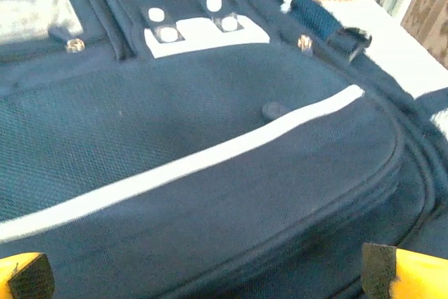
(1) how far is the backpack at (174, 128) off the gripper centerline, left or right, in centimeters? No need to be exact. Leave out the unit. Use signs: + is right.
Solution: -2
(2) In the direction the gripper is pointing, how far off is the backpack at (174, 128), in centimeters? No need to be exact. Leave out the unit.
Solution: 10
